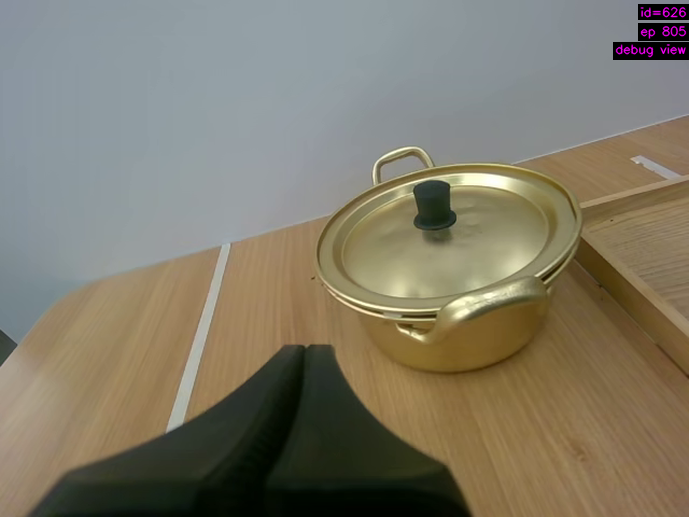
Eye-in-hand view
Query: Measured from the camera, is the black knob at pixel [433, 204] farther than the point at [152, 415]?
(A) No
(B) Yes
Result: A
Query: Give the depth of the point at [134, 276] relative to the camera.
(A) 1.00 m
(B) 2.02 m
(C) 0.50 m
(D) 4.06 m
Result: C
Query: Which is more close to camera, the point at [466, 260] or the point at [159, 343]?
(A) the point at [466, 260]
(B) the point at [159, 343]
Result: A
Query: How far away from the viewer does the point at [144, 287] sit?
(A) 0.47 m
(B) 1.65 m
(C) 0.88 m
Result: A
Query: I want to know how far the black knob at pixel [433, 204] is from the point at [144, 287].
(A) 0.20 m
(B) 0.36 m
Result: B
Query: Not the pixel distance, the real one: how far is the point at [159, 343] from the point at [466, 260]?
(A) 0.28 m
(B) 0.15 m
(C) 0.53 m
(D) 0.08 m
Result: A
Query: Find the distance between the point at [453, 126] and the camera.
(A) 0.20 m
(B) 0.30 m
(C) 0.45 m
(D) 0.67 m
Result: C
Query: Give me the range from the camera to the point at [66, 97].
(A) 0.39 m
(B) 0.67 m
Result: A
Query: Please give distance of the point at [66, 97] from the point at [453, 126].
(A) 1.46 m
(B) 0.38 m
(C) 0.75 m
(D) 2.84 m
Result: B
